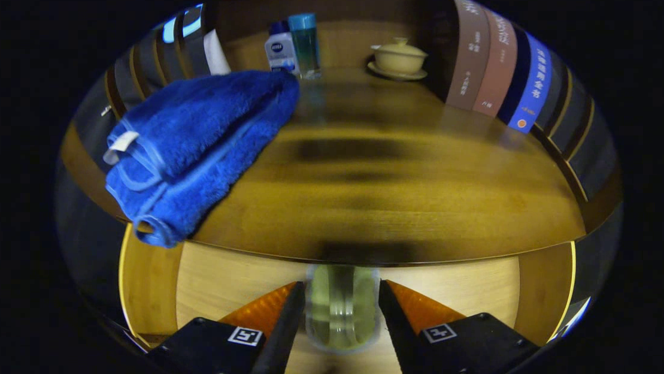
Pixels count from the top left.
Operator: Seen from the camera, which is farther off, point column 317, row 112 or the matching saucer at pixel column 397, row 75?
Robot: The matching saucer at pixel column 397, row 75.
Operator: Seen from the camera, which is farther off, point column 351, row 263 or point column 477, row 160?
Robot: Point column 477, row 160.
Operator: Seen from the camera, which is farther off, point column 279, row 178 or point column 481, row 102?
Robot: Point column 481, row 102.
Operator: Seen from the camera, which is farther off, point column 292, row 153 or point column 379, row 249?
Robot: Point column 292, row 153.
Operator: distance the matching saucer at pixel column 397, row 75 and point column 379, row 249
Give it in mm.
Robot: 250 mm.
